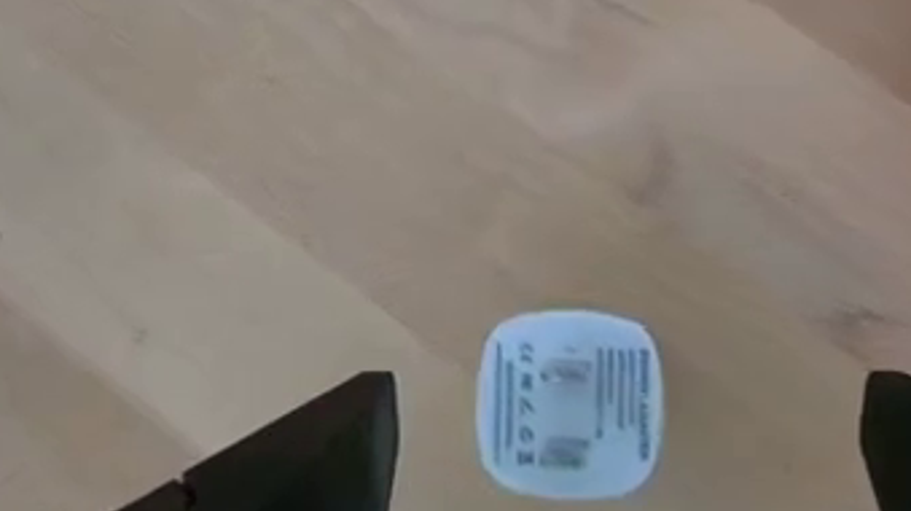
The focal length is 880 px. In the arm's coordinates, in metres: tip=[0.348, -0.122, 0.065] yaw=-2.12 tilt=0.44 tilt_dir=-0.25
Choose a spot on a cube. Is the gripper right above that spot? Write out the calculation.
Cube: pixel (568, 407)
Going straight down, the gripper lands at: (637, 393)
Offset right in the image ≈ -0.011 m
Offset up in the image ≈ -0.002 m
Image right, in the arm's axes = (cos(yaw), sin(yaw)) = (cos(-2.12), sin(-2.12)) = (-0.522, -0.853)
Image up, in the arm's axes = (-sin(yaw), cos(yaw)) = (0.853, -0.522)
Move = offset right * image right + offset up * image up = -0.011 * (-0.522, -0.853) + (-0.002) * (0.853, -0.522) = (0.004, 0.010) m
Goal = tip + move = (0.348, -0.122) + (0.004, 0.010) = (0.352, -0.112) m
Distance to move = sqrt(0.004^2 + 0.010^2) = 0.011 m
Lined up (within 0.02 m)? 0.011 < 0.02, so yes
